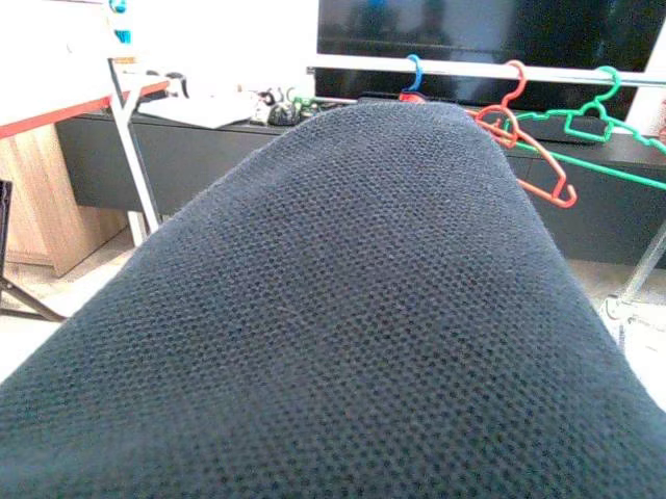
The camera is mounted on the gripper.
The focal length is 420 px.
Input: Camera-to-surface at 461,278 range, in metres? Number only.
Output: 0.061
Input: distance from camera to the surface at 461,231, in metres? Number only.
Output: 0.065
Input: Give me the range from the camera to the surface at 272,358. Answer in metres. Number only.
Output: 0.062
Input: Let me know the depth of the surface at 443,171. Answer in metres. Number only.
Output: 0.070
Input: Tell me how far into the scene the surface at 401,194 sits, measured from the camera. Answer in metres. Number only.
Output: 0.068
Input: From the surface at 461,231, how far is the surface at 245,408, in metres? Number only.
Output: 0.042
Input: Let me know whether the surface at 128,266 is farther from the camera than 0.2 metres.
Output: nope
